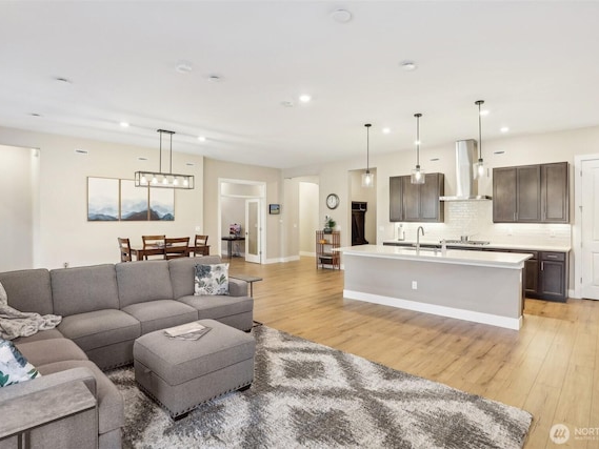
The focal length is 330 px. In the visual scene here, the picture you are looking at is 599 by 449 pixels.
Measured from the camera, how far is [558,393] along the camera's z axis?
2.59 m

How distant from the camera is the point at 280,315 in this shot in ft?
15.6

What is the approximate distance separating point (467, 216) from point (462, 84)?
12.0 feet

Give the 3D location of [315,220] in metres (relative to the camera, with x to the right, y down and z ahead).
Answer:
(0.60, -0.16, 12.49)

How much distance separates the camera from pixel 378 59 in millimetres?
3221

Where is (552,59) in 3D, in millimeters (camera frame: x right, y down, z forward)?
(2442, -1597, 3156)

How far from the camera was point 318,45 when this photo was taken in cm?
298

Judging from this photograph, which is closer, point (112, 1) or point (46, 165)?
point (112, 1)

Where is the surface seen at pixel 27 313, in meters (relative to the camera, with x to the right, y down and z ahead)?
(-2.36, 0.78, 2.99)

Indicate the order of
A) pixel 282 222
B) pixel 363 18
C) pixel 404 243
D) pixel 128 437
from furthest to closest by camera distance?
pixel 282 222, pixel 404 243, pixel 363 18, pixel 128 437

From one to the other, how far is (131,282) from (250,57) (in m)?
2.66

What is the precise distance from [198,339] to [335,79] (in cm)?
299

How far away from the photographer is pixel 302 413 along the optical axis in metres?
2.38

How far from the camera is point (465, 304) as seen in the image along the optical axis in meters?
4.48

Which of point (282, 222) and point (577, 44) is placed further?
point (282, 222)

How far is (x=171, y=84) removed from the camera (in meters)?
3.94

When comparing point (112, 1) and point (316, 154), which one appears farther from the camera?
point (316, 154)

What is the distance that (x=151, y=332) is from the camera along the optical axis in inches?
116

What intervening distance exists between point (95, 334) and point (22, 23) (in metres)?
2.60

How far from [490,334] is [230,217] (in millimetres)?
9811

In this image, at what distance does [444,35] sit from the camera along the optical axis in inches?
109

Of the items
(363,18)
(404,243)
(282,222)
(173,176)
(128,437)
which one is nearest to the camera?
(128,437)

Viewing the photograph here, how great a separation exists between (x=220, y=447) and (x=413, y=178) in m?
4.14
